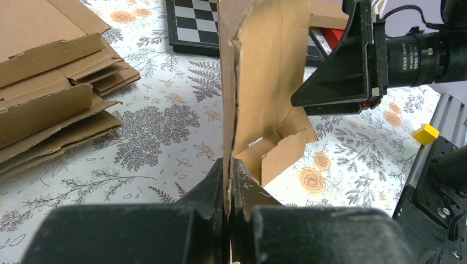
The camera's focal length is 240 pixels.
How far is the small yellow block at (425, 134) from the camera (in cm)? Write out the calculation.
True size ≈ 3.6 cm
Edges: (419, 142), (432, 126)
Apparent size = sqrt((432 - 419)^2 + (142 - 126)^2) = 21 px
Depth = focal length * true size / apparent size = 240 * 3.6 / 21 = 41.1 cm
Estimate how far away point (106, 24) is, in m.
0.303
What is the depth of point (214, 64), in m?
0.399
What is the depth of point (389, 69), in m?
0.257
